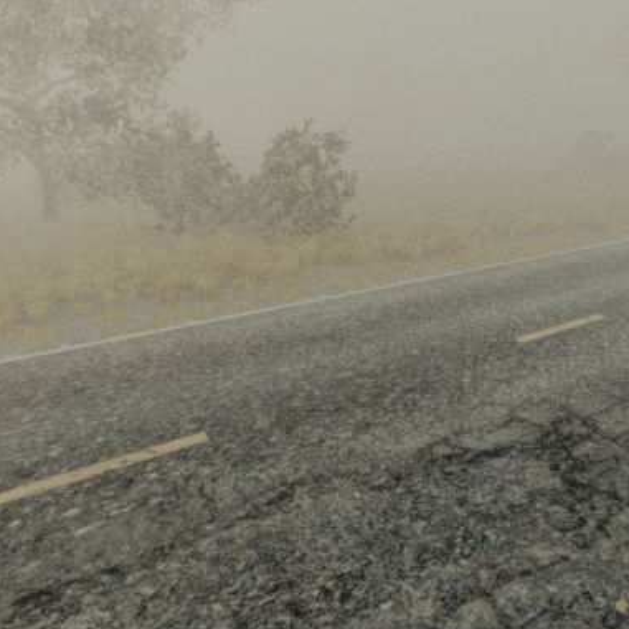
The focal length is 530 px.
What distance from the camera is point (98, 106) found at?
47.9 feet

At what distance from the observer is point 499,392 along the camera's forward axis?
23.1 ft

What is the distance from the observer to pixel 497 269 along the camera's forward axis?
42.4 ft

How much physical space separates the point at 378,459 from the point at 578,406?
9.15 feet

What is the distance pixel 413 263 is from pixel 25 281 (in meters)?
9.23

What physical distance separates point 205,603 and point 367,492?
1.76m

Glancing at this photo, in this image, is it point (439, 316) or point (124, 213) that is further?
point (124, 213)

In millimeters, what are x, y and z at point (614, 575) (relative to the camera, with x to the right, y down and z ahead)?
(2312, 1980, 4528)

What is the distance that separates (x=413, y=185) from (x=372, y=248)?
14.9 m

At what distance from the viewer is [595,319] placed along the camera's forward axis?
31.2ft

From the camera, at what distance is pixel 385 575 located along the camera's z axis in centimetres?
439

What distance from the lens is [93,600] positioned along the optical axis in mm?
4036

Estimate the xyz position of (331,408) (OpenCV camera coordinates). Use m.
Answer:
(0.18, 1.09, 6.56)

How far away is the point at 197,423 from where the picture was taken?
6.19 meters

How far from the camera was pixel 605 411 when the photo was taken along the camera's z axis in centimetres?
669

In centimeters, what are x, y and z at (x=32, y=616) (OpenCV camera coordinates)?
(-199, 209, 389)

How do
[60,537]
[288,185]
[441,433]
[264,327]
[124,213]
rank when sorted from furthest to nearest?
[124,213] > [288,185] > [264,327] > [441,433] > [60,537]

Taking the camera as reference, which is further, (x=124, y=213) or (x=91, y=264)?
(x=124, y=213)

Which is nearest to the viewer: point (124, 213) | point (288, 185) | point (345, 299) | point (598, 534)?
point (598, 534)

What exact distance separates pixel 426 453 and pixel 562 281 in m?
7.63

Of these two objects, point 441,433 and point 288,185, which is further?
point 288,185

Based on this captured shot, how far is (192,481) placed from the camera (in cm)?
526
